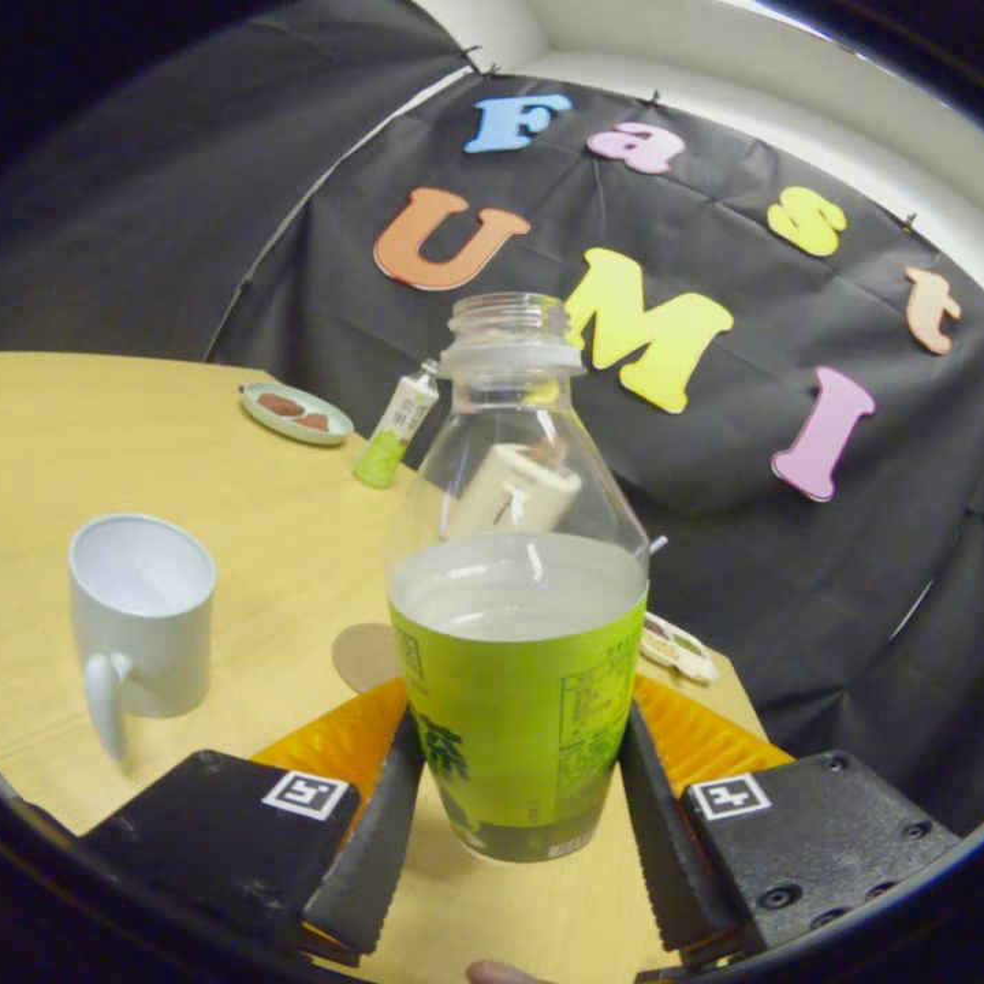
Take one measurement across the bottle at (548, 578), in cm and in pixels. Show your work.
Real size ≈ 5.9 cm
Edge pixels: (388, 572), (647, 582)
Size in the image = sqrt((647 - 388)^2 + (582 - 572)^2) = 259 px
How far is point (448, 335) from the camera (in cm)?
82.1
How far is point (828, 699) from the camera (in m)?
0.673
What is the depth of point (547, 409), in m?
0.100
